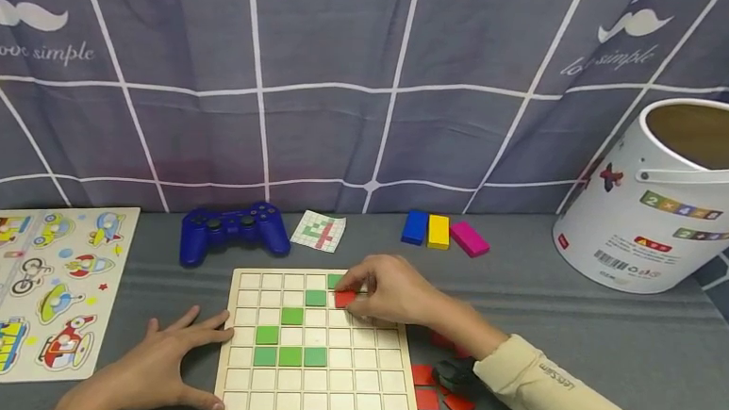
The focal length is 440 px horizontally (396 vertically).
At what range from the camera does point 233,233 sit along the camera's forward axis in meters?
0.58

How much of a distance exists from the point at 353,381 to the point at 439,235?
0.893ft

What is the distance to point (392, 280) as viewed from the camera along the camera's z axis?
479 millimetres

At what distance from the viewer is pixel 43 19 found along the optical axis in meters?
0.42

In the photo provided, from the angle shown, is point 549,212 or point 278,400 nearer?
point 278,400

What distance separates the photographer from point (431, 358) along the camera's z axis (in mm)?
508

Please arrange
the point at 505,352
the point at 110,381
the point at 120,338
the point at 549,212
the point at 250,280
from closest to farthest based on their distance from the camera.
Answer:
the point at 110,381, the point at 505,352, the point at 120,338, the point at 250,280, the point at 549,212

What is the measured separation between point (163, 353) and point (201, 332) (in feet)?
0.19

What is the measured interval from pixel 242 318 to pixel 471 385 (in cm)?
28.2

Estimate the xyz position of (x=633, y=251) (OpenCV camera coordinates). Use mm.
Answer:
(327, 66, 577)

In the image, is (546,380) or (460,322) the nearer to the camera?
(546,380)

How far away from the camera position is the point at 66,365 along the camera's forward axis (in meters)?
0.44

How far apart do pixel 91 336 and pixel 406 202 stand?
478mm

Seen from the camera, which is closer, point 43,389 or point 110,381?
point 110,381

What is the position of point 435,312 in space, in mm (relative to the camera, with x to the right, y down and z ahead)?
(73, 124, 451)

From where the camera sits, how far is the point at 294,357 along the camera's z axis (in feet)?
1.60

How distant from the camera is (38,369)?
0.43 m

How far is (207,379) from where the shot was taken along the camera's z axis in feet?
1.49

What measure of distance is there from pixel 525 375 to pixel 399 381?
0.14m

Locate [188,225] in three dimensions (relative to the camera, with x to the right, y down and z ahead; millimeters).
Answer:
(-243, 31, 576)

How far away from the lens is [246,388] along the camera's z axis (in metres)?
0.45

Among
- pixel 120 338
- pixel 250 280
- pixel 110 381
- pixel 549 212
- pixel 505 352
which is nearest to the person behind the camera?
pixel 110 381

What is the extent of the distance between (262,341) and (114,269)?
239 mm
